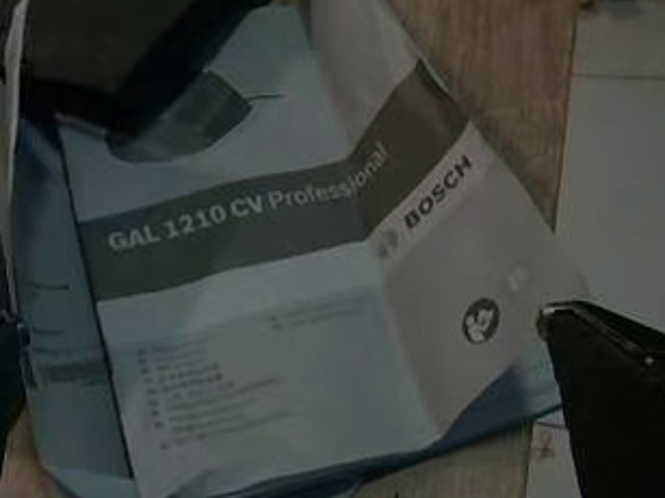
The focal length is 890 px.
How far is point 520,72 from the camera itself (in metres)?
0.340

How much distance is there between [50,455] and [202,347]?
54mm

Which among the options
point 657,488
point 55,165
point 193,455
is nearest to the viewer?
point 657,488

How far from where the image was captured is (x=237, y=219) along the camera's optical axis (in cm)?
29.5

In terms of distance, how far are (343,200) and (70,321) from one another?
9.8 cm

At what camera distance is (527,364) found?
0.834ft

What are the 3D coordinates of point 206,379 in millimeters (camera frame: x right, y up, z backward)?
(-37, -38, -258)

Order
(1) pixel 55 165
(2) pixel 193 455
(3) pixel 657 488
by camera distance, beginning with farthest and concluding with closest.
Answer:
(1) pixel 55 165 > (2) pixel 193 455 > (3) pixel 657 488

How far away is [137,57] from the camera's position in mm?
319

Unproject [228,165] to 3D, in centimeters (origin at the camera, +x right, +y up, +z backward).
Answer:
(-3.7, 3.0, -31.2)

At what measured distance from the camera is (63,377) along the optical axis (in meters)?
0.258

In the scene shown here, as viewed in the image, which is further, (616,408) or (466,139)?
(466,139)

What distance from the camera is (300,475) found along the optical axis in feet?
0.781

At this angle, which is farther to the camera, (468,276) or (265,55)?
(265,55)

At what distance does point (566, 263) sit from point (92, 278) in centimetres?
14.7

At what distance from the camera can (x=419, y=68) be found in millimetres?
325

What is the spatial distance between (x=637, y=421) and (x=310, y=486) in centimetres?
16.2

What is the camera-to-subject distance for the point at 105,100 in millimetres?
312

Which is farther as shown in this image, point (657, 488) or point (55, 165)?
point (55, 165)

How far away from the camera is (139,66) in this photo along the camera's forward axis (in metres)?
0.318

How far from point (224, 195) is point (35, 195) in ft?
0.216

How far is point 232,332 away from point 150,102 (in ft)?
0.344

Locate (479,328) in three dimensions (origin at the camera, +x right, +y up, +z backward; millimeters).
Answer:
(41, -22, -259)
